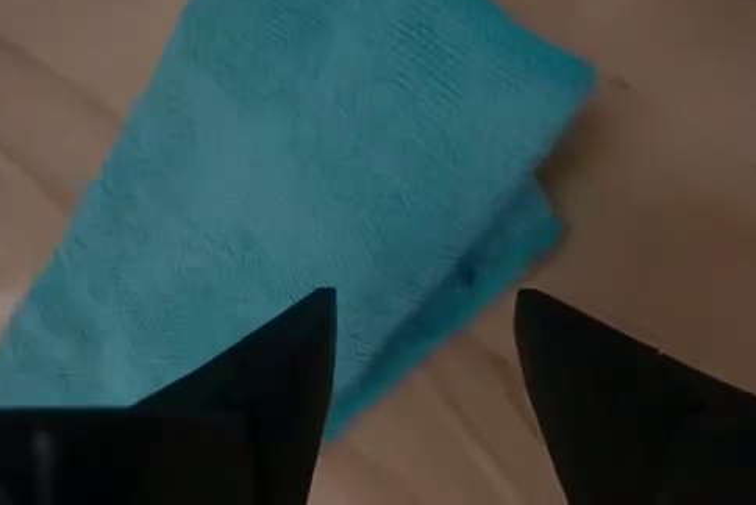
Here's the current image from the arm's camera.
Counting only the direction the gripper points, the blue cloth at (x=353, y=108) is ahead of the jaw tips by 3.8 cm.
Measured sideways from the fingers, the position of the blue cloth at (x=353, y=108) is 2.0 cm to the left.
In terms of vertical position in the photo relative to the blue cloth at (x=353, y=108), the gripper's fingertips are further down.
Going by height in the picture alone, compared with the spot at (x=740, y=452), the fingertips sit higher.
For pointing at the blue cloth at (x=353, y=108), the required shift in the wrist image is up.
